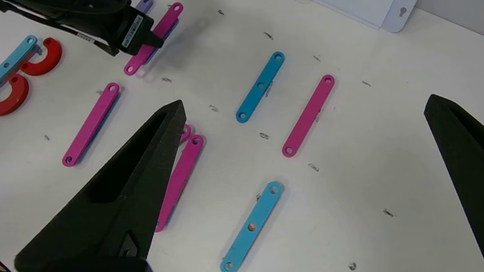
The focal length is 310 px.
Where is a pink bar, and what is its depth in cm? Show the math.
Location: (296, 137)
Edges: (286, 156), (331, 75)
Size in pixels = √((331 − 286)² + (156 − 75)²) = 93 px
True size ≈ 12.9 cm
Distance = focal length × true size / size in pixels = 310 × 12.9 / 93 = 43.0 cm
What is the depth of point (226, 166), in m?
0.408
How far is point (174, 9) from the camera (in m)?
0.471
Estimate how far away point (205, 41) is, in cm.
47.7
